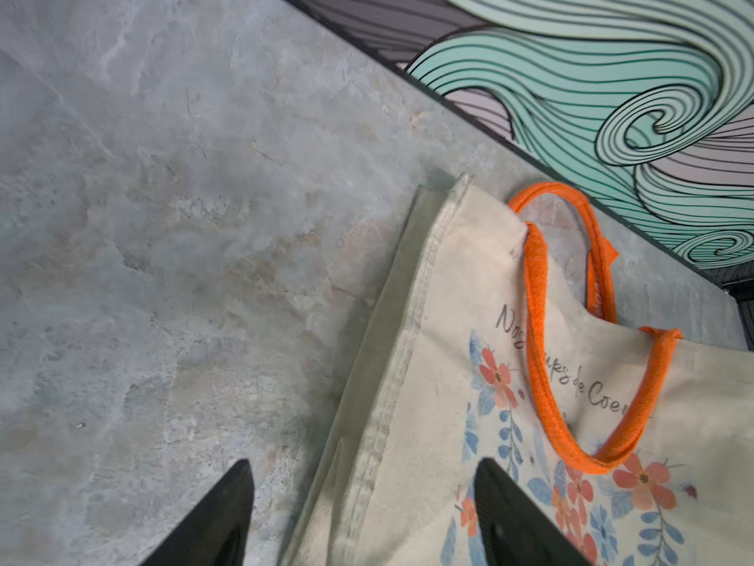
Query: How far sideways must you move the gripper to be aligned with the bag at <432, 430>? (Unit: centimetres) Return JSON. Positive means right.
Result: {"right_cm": 4.2}
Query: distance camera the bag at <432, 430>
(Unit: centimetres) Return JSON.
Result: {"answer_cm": 19.8}
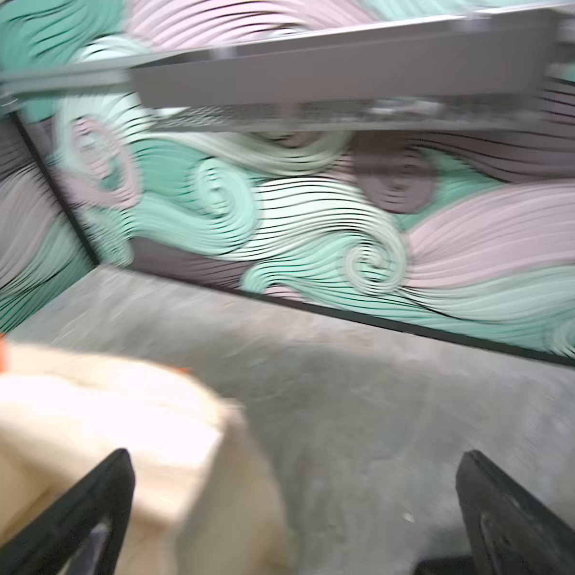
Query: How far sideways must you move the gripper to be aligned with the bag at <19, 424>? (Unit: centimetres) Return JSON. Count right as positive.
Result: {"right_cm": -21.1}
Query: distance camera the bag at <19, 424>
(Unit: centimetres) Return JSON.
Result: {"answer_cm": 25.2}
